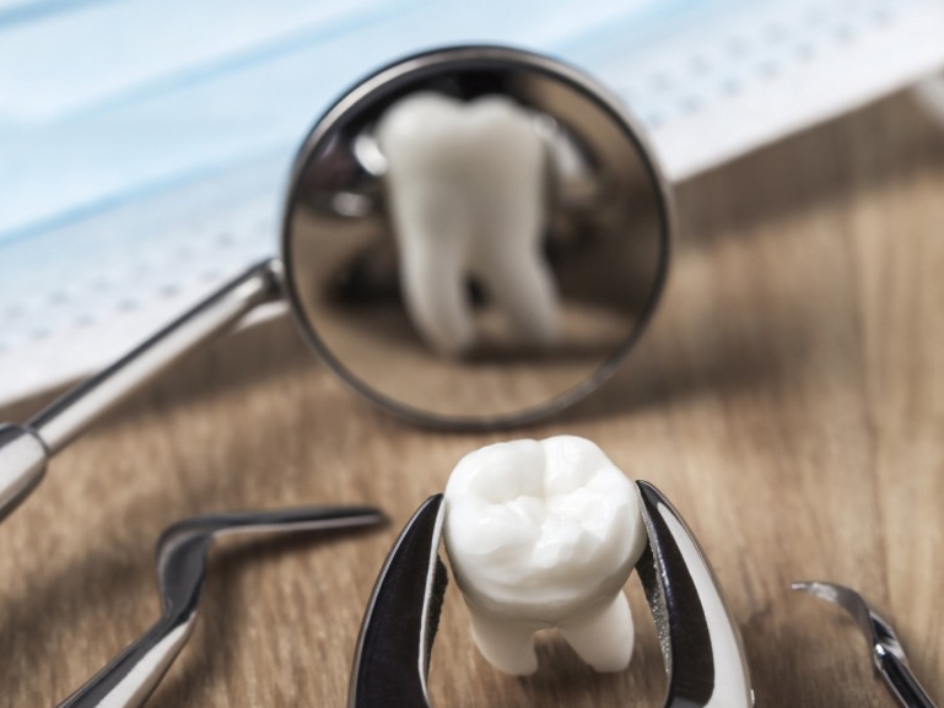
Work out whether pixel x=63, y=158 or the forceps jaw @ x=674, y=617 is the more distant one.
=> Pixel x=63, y=158 is the farther one.
Work out whether the dental mirror @ x=475, y=237 or pixel x=635, y=36 is the more distant one.
=> Pixel x=635, y=36 is the farther one.
Work out how far pixel x=91, y=194 is from the camera's viewpoint.
=> The depth is 6.8 inches.
